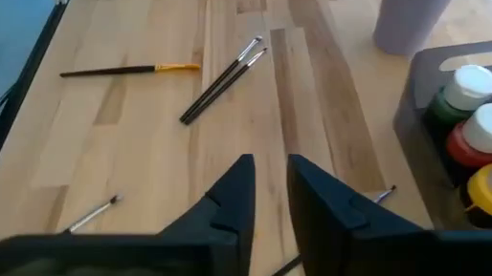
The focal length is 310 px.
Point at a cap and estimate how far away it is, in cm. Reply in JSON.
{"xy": [470, 89], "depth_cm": 21.2}
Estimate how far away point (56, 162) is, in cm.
32.7
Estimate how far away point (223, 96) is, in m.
0.36
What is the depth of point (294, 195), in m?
0.09
